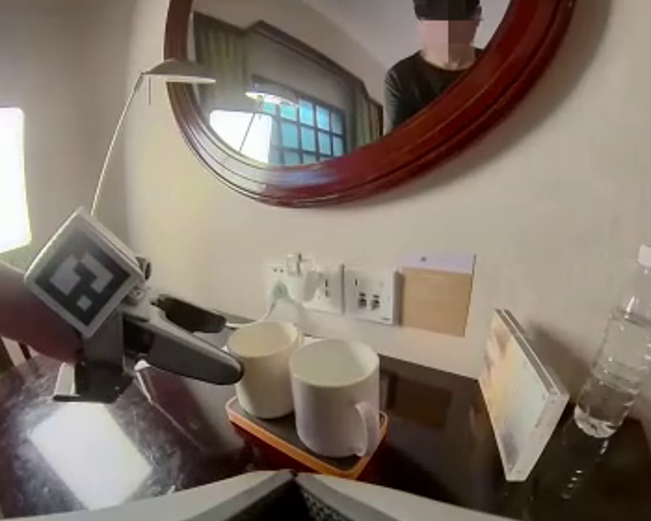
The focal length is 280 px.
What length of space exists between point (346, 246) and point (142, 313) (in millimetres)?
330

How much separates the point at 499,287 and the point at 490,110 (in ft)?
0.70

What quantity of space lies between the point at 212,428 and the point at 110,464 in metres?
0.14

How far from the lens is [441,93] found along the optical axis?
12.86 inches

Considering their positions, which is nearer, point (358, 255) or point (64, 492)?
point (64, 492)

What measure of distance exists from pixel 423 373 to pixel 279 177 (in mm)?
391

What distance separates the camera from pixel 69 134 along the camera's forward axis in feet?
2.49

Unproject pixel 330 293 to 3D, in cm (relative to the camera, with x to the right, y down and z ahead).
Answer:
(0.9, 5.6, 48.9)

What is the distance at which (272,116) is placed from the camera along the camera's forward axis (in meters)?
0.48

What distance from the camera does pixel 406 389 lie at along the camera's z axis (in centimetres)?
35.4

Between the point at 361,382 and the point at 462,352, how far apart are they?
0.24m

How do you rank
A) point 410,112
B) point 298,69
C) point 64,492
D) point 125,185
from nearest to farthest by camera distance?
point 64,492 → point 410,112 → point 298,69 → point 125,185

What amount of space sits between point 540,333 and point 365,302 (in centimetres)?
26.0

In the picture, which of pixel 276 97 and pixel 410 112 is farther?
pixel 276 97

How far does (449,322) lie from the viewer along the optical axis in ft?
1.27

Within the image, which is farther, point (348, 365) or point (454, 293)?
point (454, 293)

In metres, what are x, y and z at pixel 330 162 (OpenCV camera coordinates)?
(0.008, -0.147, 0.427)

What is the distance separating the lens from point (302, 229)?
19.89 inches

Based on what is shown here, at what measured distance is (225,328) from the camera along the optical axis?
1.883 feet

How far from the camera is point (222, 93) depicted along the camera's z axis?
21.31 inches

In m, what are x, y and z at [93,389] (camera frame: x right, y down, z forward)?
(-0.200, 0.102, 0.176)

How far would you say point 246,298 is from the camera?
62.3 centimetres

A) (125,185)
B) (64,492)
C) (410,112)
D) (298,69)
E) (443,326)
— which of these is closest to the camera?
(64,492)
